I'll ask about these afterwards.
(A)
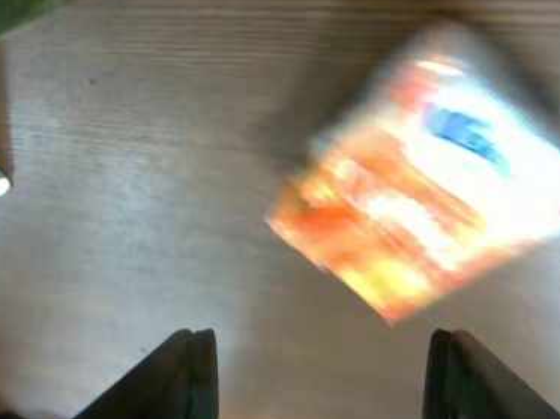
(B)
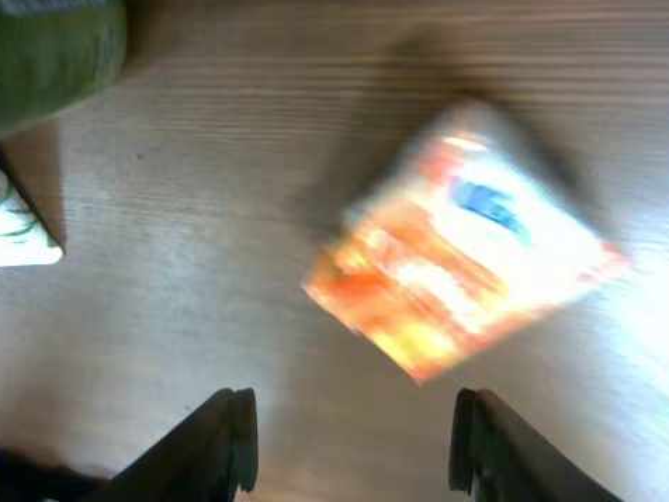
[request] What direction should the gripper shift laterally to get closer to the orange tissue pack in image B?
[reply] right
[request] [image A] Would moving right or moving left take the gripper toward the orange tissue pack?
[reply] right
